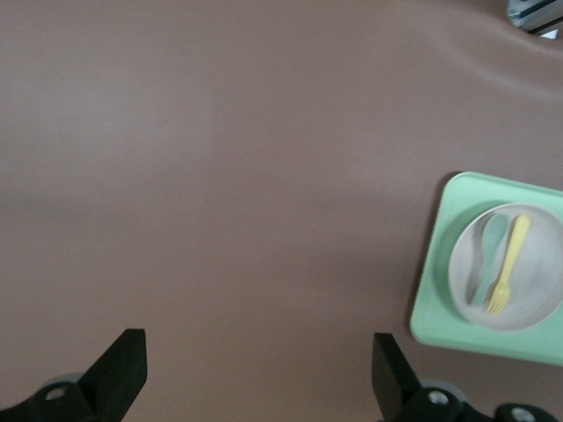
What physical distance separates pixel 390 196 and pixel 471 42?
24.5cm

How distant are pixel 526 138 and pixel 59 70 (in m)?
0.66

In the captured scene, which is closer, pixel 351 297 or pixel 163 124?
pixel 163 124

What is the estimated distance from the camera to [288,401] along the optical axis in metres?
0.59

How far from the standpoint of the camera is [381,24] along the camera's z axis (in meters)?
0.53

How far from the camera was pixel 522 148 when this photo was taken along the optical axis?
0.56m

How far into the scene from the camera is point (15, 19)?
491 mm

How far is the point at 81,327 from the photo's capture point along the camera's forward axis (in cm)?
55.1

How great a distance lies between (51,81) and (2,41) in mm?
75

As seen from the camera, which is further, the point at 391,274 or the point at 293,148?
the point at 391,274

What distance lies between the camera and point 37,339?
54.8cm

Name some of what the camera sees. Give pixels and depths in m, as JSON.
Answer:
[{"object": "plate", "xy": [545, 273], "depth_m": 0.578}, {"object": "fork", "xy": [509, 265], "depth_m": 0.570}]

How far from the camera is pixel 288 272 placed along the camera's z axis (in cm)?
56.3

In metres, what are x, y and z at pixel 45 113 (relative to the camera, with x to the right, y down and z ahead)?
(-0.314, -0.129, 0.509)

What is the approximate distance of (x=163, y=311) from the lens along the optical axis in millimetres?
557

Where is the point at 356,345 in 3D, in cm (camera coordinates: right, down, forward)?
(11.5, 20.5, 58.7)

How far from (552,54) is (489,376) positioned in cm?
50.1
